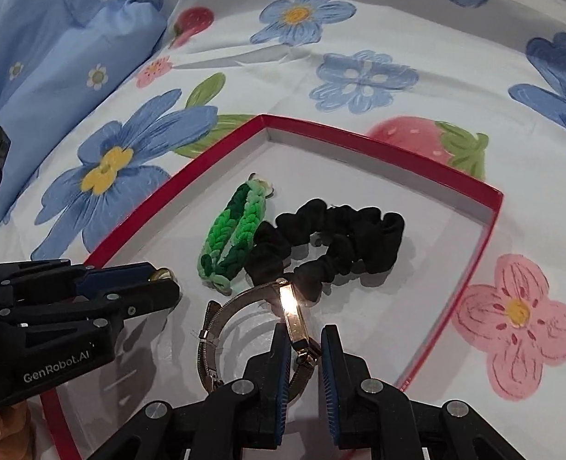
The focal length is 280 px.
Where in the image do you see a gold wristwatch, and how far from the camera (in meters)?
(292, 316), 0.109 meters

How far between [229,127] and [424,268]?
219mm

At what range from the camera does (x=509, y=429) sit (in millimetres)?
74

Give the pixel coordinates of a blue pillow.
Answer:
[44, 44]

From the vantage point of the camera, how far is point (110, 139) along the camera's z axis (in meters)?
0.334

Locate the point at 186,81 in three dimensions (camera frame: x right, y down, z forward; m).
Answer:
(-0.141, -0.218, 0.355)

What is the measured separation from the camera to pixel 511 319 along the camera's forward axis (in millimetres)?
107

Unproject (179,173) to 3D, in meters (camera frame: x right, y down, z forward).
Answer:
(-0.085, -0.048, 0.219)

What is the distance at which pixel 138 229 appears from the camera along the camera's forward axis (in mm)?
208

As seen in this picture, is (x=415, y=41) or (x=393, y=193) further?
(x=415, y=41)

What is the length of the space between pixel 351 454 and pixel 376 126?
0.229m

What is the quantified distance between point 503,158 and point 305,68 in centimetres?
23.1

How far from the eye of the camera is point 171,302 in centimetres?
16.3

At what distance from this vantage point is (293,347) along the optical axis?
0.102m

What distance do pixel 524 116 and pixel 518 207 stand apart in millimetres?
123

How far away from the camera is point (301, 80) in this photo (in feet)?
0.952

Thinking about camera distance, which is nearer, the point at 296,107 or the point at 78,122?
the point at 296,107

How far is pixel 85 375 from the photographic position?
0.145 metres
